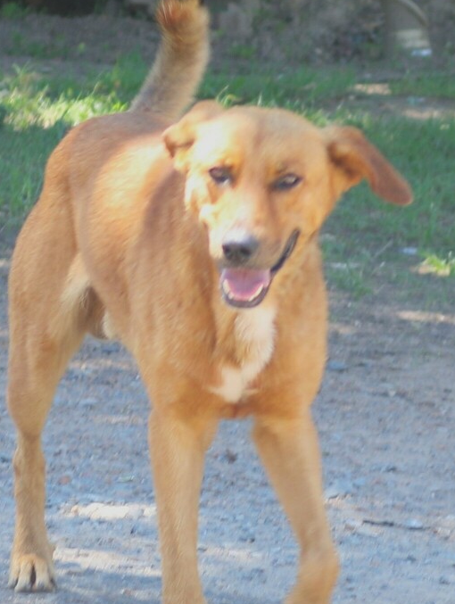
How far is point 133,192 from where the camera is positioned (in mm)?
4076

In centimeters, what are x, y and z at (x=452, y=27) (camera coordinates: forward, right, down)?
(1378, 217, -264)

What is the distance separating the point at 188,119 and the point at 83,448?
2.17 metres

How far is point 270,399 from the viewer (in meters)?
3.55

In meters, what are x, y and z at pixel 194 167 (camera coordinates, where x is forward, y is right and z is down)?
(3.55, -0.08, -0.34)

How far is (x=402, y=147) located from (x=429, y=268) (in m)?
1.73

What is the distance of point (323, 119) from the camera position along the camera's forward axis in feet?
31.5

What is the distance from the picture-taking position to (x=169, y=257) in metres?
3.63

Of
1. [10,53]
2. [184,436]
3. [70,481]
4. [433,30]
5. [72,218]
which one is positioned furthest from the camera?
[433,30]

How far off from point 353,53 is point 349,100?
2.24m

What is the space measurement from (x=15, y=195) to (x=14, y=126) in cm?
116

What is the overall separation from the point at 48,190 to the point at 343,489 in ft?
5.33

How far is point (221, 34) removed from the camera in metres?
12.2

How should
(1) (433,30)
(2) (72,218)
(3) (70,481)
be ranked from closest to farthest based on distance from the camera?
(2) (72,218)
(3) (70,481)
(1) (433,30)

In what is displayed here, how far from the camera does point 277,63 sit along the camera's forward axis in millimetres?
11788

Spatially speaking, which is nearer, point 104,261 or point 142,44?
point 104,261

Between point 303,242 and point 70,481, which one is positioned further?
point 70,481

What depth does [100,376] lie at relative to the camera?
21.1 ft

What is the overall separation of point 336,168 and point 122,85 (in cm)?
673

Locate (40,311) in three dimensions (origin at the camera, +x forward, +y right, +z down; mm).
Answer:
(4211, -555, 29)

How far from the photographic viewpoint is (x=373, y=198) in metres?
9.02

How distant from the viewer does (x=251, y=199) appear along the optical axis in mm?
3373

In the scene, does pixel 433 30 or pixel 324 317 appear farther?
pixel 433 30
